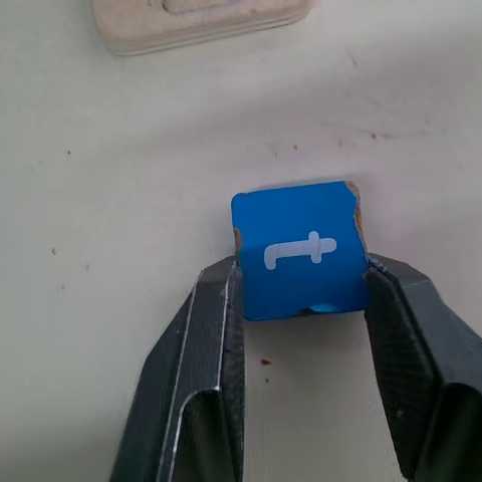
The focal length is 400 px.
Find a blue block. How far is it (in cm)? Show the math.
Location: (302, 258)
Endpoints: (293, 187), (308, 312)
Apparent size = sqrt((308 - 293)^2 + (312 - 187)^2) = 126 px
Actual size: about 3.2 cm
Distance from the camera = focal length * actual size / apparent size = 400 * 3.2 / 126 = 10.2 cm
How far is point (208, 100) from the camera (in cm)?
11.8
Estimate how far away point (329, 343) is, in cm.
10.0
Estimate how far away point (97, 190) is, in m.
0.12
